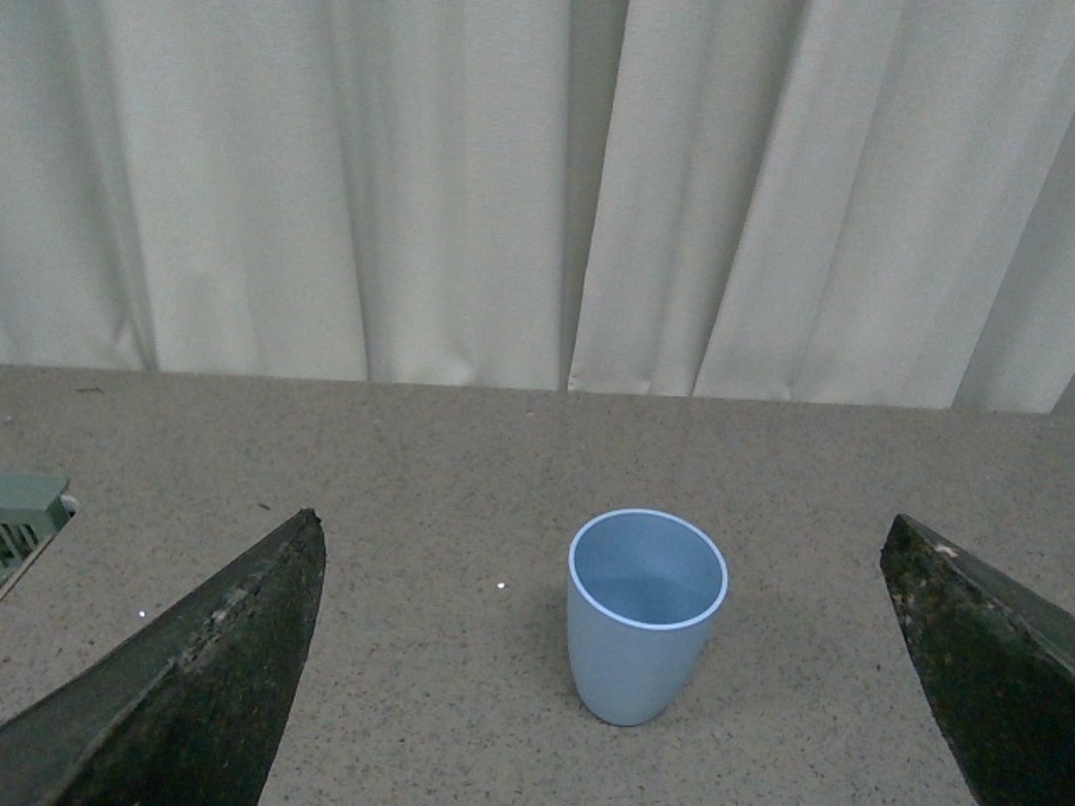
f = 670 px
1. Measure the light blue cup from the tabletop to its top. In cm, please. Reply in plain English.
It's 10.4 cm tall.
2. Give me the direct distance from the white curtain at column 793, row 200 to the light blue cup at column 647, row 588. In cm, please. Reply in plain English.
The distance is about 35.4 cm.
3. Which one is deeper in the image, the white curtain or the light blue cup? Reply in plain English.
The white curtain is deeper.
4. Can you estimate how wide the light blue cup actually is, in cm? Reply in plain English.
Close to 6.9 cm.
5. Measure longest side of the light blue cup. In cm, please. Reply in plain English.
I make the light blue cup about 11.2 cm.
